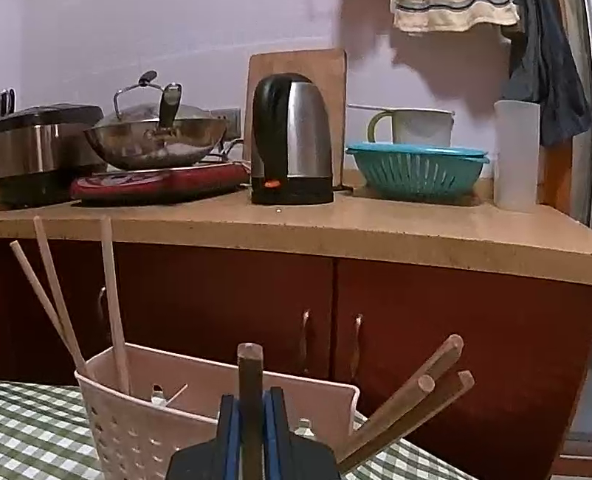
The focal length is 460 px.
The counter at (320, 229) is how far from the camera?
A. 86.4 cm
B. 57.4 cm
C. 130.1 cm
B

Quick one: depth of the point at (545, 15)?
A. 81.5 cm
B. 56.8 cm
A

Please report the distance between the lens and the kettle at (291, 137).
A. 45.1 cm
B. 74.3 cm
B

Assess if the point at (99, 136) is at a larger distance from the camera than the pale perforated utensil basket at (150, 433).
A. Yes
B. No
A

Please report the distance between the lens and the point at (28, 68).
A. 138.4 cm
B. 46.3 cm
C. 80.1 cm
A

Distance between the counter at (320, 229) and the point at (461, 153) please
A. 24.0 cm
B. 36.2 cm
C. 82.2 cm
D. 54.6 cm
B

